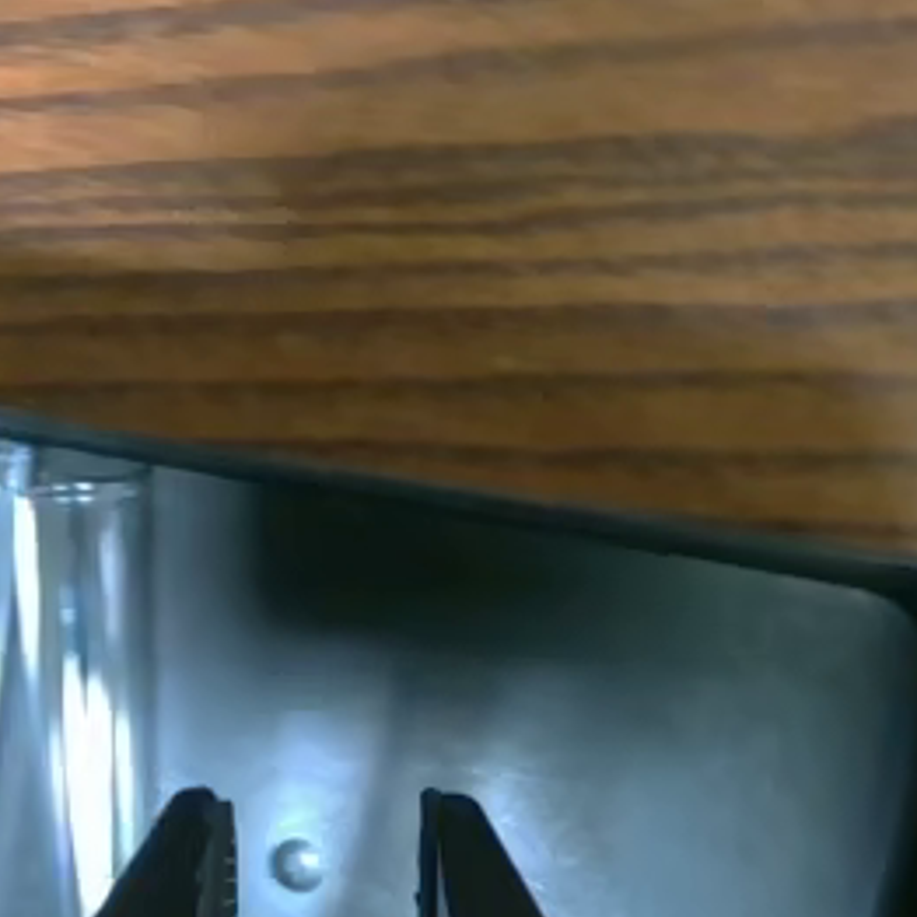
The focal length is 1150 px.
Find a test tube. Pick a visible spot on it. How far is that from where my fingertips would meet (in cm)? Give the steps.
Where the fingertips would meet: pixel (330, 863), depth ~ 9.9 cm
Test tube: pixel (89, 642), depth ~ 17.4 cm
Forward = object depth - fingertip depth = 17.4 - 9.9 = 7.5 cm
Right of the fingertips ~ -3.6 cm
Down from the fingertips ~ -1.1 cm
Straight-line distance = sqrt(forward**2 + right**2 + down**2) = sqrt(7.5**2 + (-3.6)**2 + (-1.1)**2) = 8.4 cm
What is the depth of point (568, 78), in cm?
15.4
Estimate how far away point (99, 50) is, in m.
0.164
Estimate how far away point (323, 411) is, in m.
0.164
